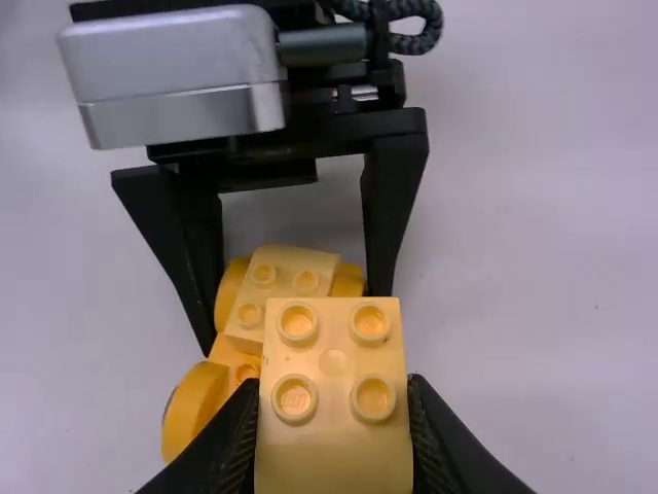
How much distance separates the camera from the point at (638, 475)? Measure in mm. Roughly is fine. Leave out the unit.
Answer:
144
Which is closest to the camera between the point at (592, 34) and the point at (488, 208)?
Answer:
point at (488, 208)
Report the depth value at the point at (606, 464). Measure in mm. Roughly is fine. Leave out the unit.
Answer:
147
In terms of distance from the camera, by what margin does the point at (39, 297) exceed the point at (152, 410)? Measure in mm. Roughly is fine. Leave out the unit.
Answer:
30
Distance of the point at (606, 464) relative to the point at (152, 410)? Measure in mm. Roughly is fine. Leave out the unit.
Answer:
176
The point at (57, 223) is how far from the camera? Measure in mm. Roughly is fine. Leave out the unit.
Answer:
219
